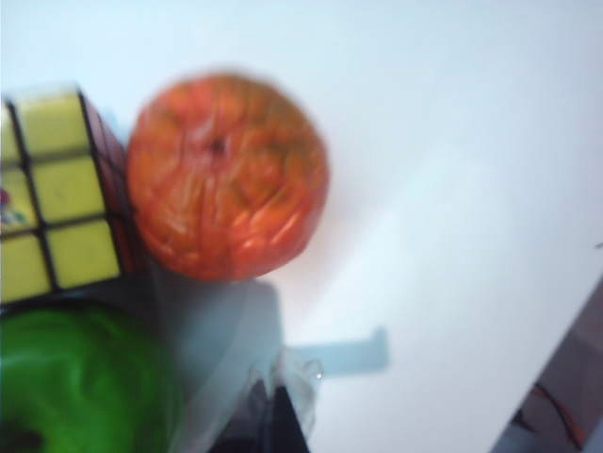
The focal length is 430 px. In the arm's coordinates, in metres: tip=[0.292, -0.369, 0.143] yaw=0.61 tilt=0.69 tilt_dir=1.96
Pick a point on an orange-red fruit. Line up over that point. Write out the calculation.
Orange-red fruit: pixel (229, 167)
Going straight down, the gripper lands at: (247, 347)
Gap right in the image ≈ -0.012 m
Gap up in the image ≈ 0.060 m
Image right, in the arm's axes = (cos(yaw), sin(yaw)) = (cos(0.61), sin(0.61)) = (0.820, 0.573)
Image up, in the arm's axes = (-sin(yaw), cos(yaw)) = (-0.573, 0.820)
Move = gap right × image right + gap up × image up = -0.012 × (0.820, 0.573) + 0.060 × (-0.573, 0.820) = (-0.044, 0.042) m
Goal = tip + move = (0.292, -0.369) + (-0.044, 0.042) = (0.248, -0.327) m
Distance to move = √((-0.044)² + 0.042²) = 0.061 m
Lined up to begin with (within 0.02 m)? 0.061 ≥ 0.02, so no
